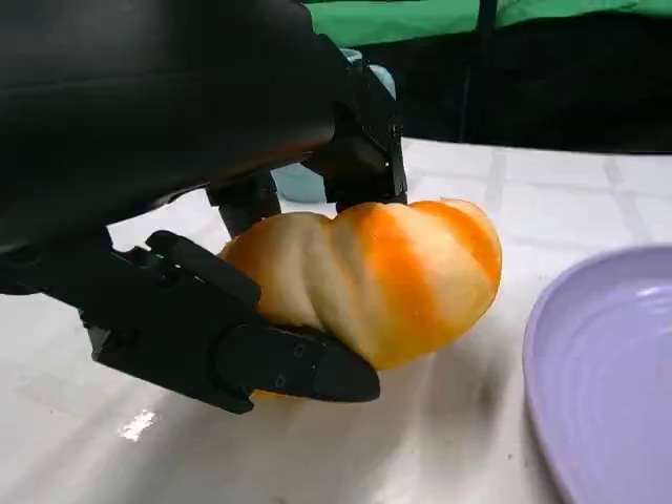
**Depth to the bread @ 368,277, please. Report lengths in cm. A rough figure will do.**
11 centimeters.

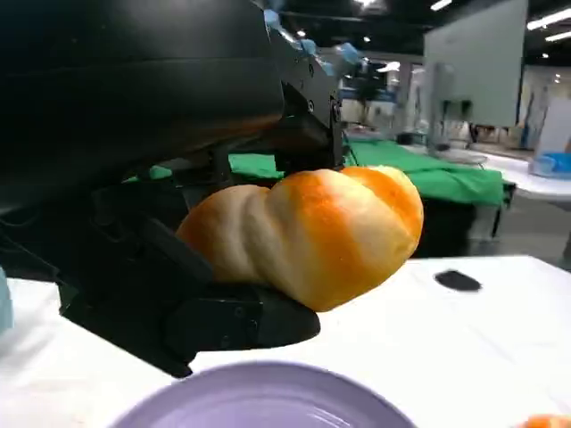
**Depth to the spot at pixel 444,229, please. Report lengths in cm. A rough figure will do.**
68 centimeters.

